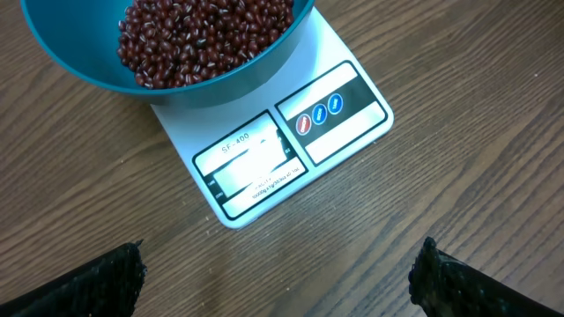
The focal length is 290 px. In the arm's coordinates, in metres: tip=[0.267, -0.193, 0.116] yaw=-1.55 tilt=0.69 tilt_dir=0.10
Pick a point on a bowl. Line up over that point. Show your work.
Bowl: at (73, 25)
Where the gripper would land: (292, 242)
Offset right in the image: about -0.133 m
Offset up in the image: about 0.130 m
Image right, in the arm's axes = (cos(yaw), sin(yaw)) = (cos(-1.55), sin(-1.55)) = (0.021, -1.000)
Image up, in the arm's axes = (-sin(yaw), cos(yaw)) = (1.000, 0.021)
Move = offset right * image right + offset up * image up = -0.133 * (0.021, -1.000) + 0.130 * (1.000, 0.021) = (0.127, 0.136) m
New position = tip + move = (0.267, -0.193) + (0.127, 0.136) = (0.394, -0.057) m
Length of the move = sqrt(0.127^2 + 0.136^2) = 0.186 m
Lined up before the move (within 0.02 m)? 0.186 >= 0.02, so no
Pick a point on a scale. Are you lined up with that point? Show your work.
Scale: at (259, 144)
Where the gripper would land: (292, 242)
Offset right in the image: about -0.025 m
Offset up in the image: about 0.071 m
Image right, in the arm's axes = (cos(yaw), sin(yaw)) = (cos(-1.55), sin(-1.55)) = (0.021, -1.000)
Image up, in the arm's axes = (-sin(yaw), cos(yaw)) = (1.000, 0.021)
Move = offset right * image right + offset up * image up = -0.025 * (0.021, -1.000) + 0.071 * (1.000, 0.021) = (0.070, 0.026) m
New position = tip + move = (0.267, -0.193) + (0.070, 0.026) = (0.337, -0.167) m
Length of the move = sqrt(0.070^2 + 0.026^2) = 0.075 m
Lined up (within 0.02 m)? 0.075 >= 0.02, so no
